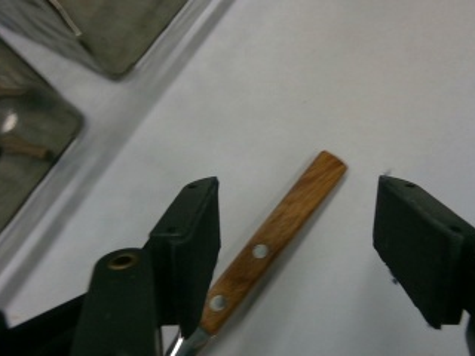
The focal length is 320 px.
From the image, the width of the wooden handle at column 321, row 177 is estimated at 13 millimeters.
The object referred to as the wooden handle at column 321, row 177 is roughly 98 millimeters long.
